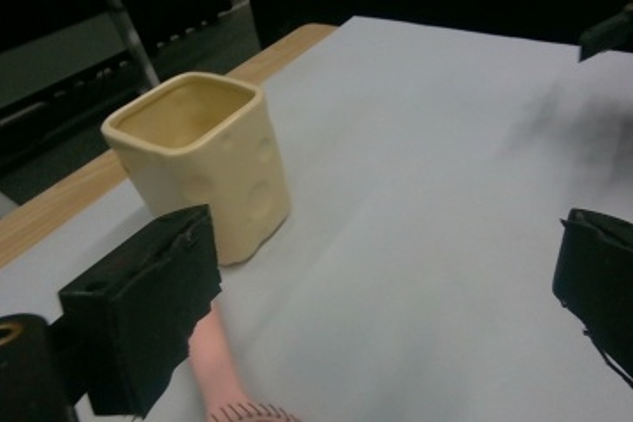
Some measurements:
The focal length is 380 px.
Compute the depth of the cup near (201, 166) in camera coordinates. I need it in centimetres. 21.9
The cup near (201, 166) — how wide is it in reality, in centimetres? 10.3
